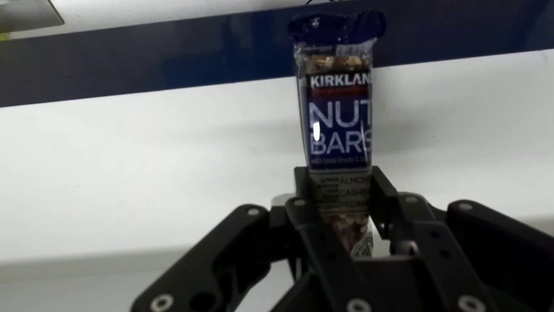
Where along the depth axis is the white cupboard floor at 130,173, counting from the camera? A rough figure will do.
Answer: 24 centimeters.
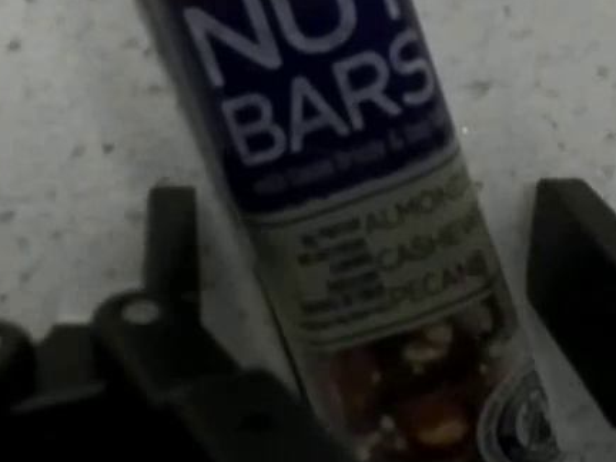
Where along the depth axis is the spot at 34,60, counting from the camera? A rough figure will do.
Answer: 16 centimeters.
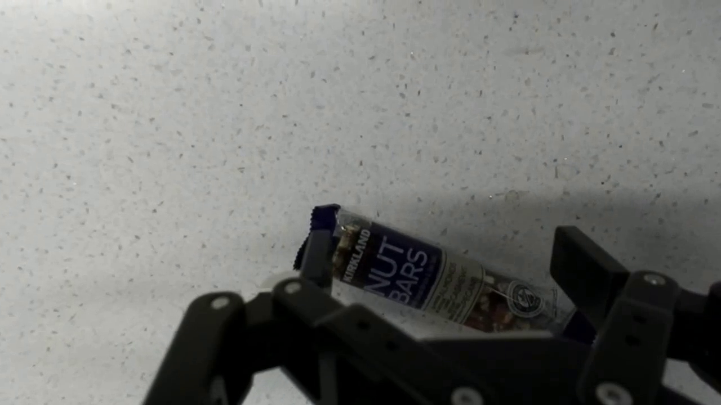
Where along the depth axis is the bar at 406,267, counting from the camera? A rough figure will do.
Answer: 21 centimeters.
